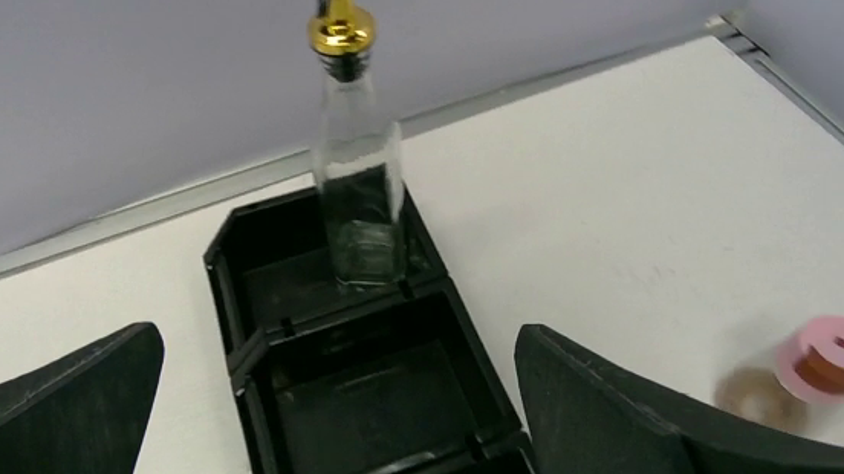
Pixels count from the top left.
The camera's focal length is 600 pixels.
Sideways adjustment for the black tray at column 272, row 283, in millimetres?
Left: 72 mm
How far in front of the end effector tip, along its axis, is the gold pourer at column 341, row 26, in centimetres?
About 20.2 cm
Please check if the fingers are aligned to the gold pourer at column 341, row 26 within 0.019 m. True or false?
False
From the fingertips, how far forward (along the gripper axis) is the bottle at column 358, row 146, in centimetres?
About 20.2 cm
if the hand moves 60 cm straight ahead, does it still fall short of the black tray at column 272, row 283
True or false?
False
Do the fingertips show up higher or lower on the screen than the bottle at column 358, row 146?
Lower
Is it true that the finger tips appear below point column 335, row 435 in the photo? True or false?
False
